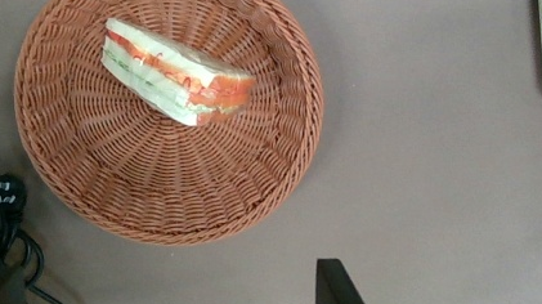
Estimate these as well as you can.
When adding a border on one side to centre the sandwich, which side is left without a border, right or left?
right

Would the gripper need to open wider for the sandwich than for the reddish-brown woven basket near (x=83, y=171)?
no

